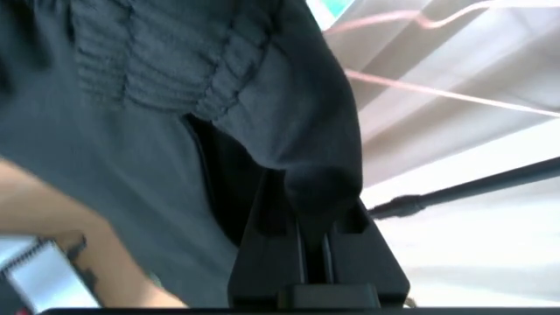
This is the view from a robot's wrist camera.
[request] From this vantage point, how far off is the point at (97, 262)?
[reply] about 36.8 inches
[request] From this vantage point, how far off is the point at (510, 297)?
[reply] about 25.6 inches
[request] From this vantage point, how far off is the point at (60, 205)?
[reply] about 37.3 inches
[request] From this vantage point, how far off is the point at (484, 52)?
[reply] about 16.7 inches
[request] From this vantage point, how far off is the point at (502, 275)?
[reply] about 25.3 inches
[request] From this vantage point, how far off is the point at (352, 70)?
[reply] about 26.4 inches
